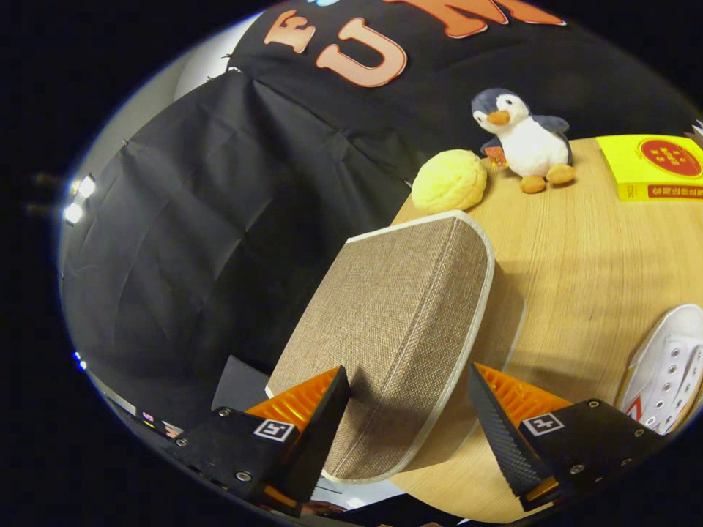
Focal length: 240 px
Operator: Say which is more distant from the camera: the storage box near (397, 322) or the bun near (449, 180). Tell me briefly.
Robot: The bun lies farther out.
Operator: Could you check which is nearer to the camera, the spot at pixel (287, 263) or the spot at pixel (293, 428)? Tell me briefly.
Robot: the spot at pixel (293, 428)
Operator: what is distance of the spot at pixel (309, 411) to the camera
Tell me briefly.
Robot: Roughly 0.091 m from the viewpoint.
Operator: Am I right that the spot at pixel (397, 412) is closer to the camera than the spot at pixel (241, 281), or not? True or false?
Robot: true
